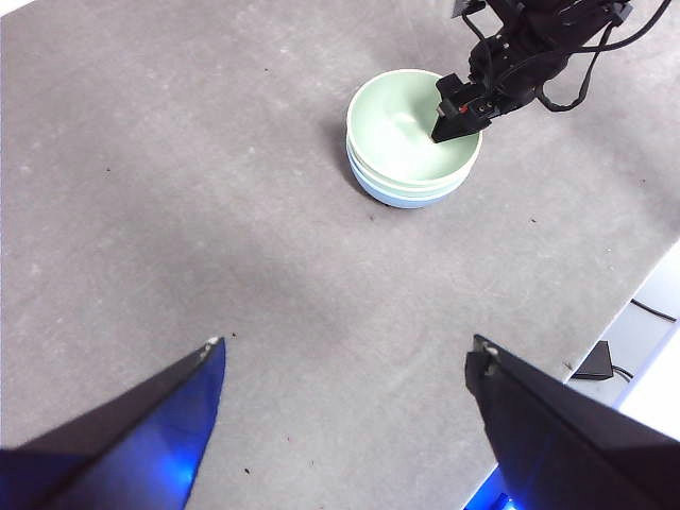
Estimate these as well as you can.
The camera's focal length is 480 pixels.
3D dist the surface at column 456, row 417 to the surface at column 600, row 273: 0.230m
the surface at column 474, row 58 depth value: 0.448m
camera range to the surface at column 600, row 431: 0.082m
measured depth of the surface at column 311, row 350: 0.470m
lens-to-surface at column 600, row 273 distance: 0.527m
